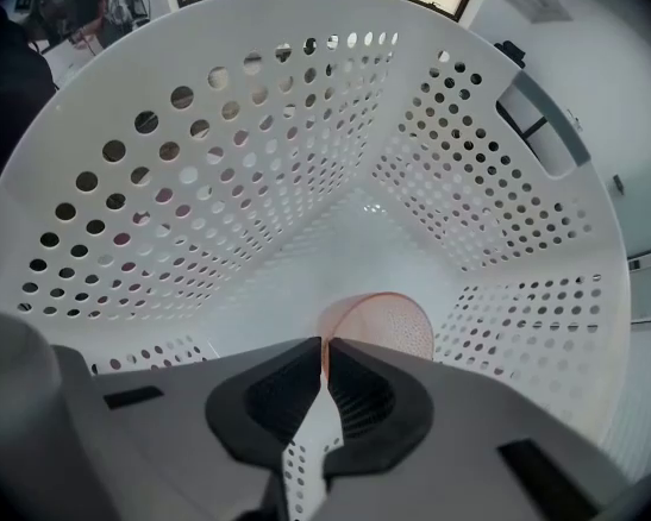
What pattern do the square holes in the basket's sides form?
The holes are round, not square, and form rows.

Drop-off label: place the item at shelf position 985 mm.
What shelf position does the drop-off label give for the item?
The label gives a shelf position of 985 mm.

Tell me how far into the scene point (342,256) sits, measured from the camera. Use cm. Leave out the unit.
23.1

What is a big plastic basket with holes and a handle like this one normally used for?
Holding laundry or other household items.

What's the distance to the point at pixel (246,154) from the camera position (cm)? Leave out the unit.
9.3

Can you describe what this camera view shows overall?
The camera looks down past a gray gripper with black fingertips into a large white plastic basket full of round holes. A small translucent pinkish-orange object shaped like a cup lies at the bottom, near the fingertips. Parts of a room are visible around the basket's rim.

